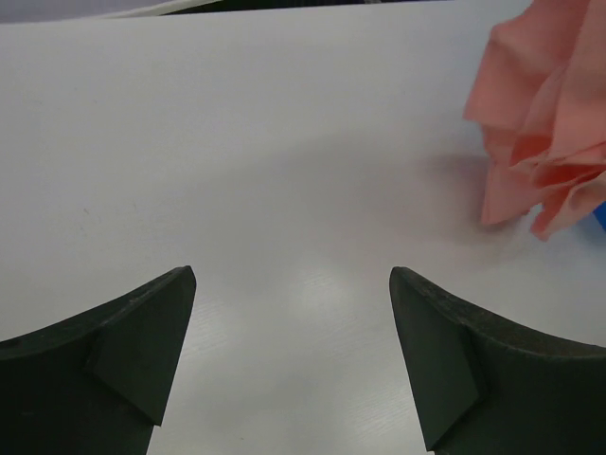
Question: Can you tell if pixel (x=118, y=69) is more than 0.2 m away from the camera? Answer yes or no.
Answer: Yes.

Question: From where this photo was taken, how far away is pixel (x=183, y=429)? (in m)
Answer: 0.384 m.

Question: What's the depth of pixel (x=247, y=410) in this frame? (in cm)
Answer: 40.3 cm.

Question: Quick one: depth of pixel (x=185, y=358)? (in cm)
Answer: 40.7 cm.

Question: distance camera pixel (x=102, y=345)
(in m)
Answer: 0.084 m.

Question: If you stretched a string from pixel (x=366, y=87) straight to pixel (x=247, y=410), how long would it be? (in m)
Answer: 0.496 m.

